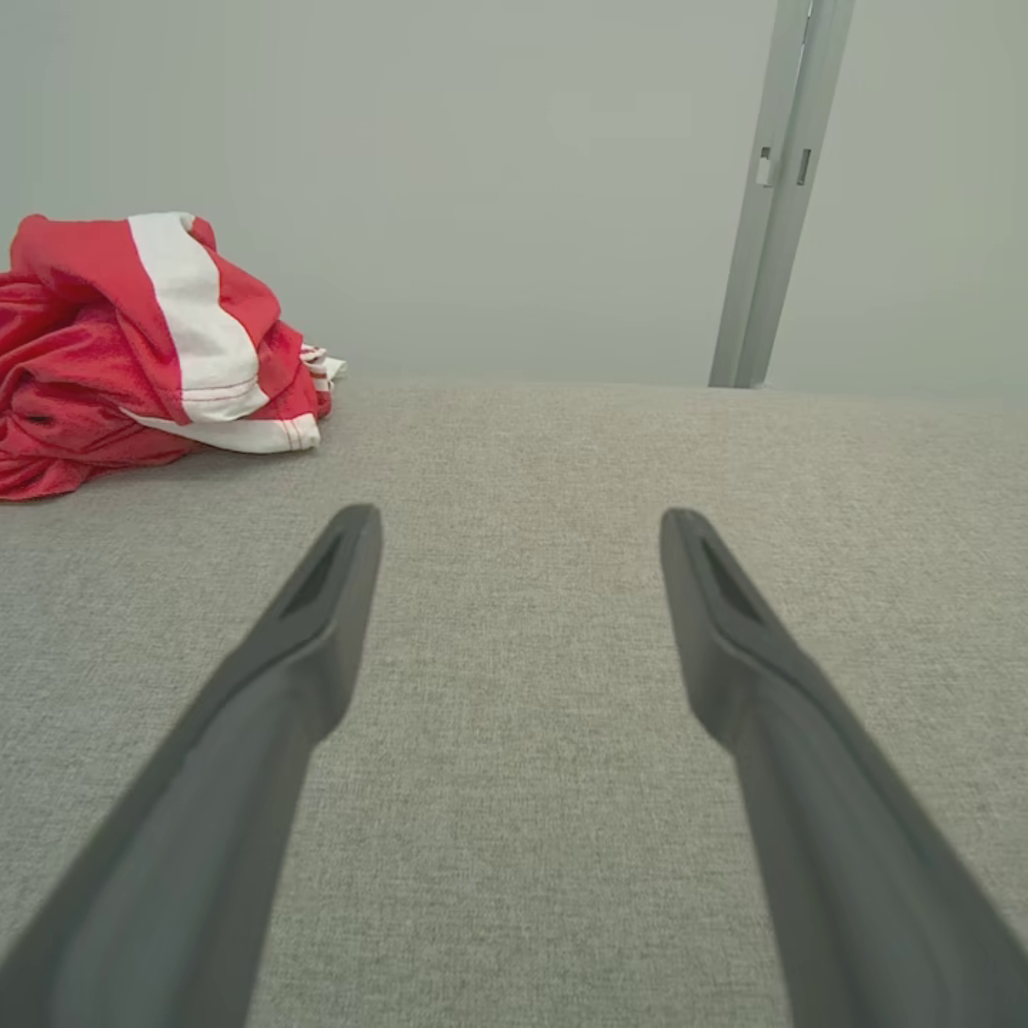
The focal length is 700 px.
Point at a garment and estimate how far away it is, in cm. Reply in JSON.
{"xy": [109, 359], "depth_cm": 32.8}
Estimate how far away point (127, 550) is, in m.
0.307
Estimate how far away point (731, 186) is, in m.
0.715
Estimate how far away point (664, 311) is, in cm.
78.2
